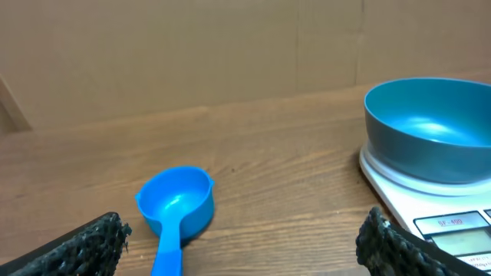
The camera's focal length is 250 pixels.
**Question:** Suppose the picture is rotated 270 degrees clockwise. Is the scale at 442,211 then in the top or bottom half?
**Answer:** Top.

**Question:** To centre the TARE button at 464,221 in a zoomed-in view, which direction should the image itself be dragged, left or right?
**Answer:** Left.

